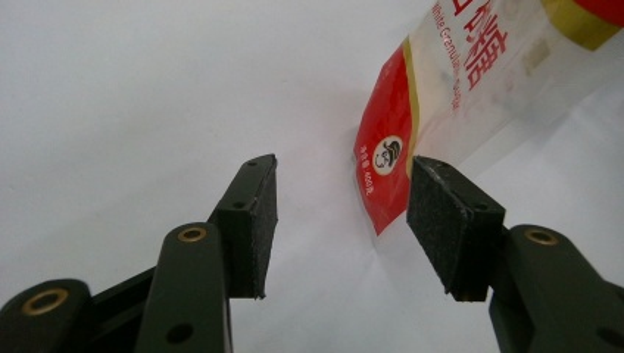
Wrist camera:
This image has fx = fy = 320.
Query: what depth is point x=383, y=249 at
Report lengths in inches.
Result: ~7 in
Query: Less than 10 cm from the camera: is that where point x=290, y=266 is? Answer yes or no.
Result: No
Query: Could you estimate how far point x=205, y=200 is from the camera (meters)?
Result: ~0.17 m
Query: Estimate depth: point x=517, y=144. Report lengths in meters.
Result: ~0.26 m
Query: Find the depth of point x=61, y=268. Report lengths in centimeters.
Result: ~14 cm
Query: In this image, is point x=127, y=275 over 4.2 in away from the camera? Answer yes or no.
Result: Yes
